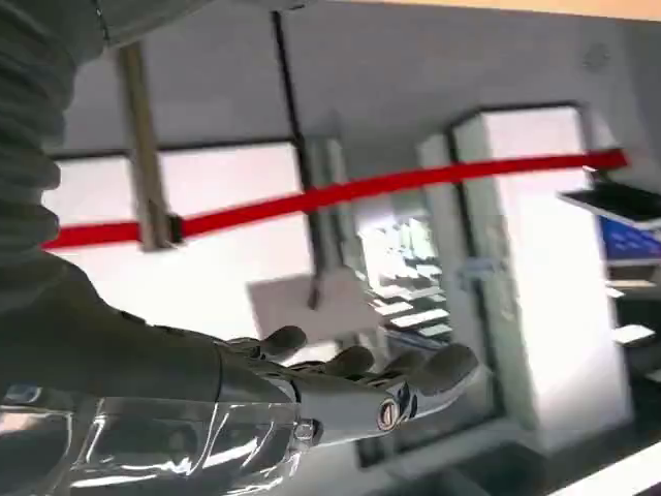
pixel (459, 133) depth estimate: 372.1 cm.
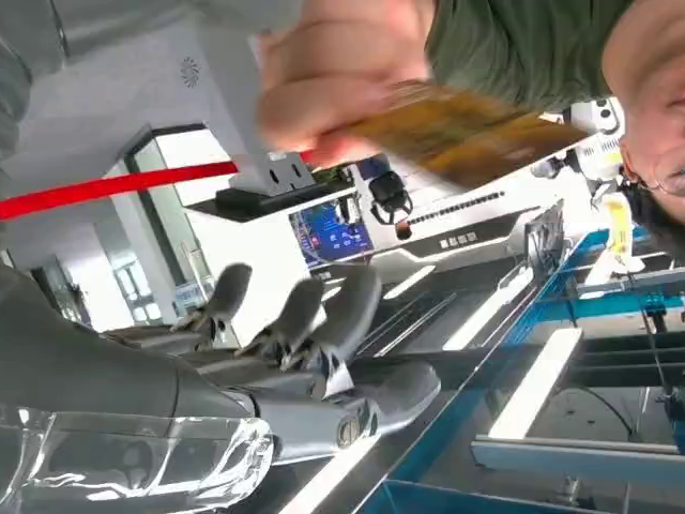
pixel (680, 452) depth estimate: 185.7 cm.
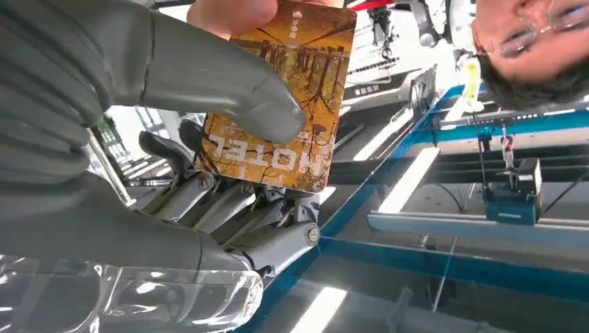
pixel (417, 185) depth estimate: 310.0 cm.
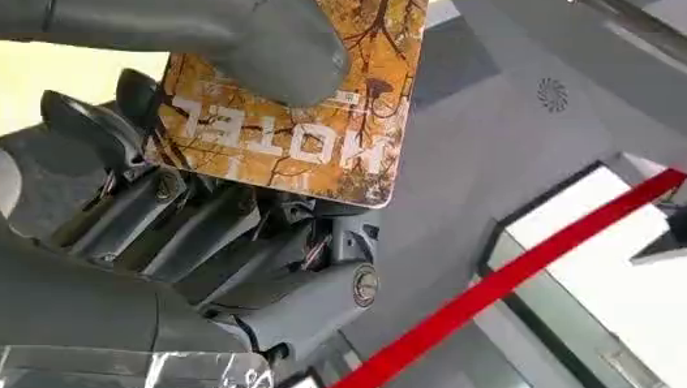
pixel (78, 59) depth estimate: 32.0 cm.
